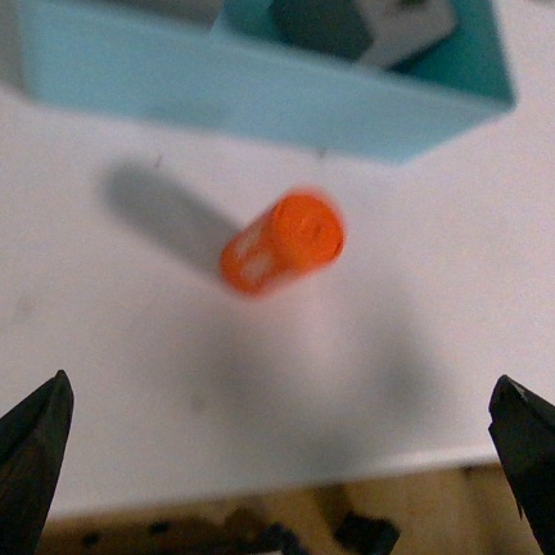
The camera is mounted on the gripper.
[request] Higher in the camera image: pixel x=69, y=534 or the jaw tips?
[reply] The jaw tips
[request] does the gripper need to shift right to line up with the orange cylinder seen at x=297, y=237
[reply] Yes
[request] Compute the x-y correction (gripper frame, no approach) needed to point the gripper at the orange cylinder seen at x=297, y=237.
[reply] Right by 3.1 cm, then down by 5.2 cm
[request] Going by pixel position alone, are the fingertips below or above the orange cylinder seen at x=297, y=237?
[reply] Below
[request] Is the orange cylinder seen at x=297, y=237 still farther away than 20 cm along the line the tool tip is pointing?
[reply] No
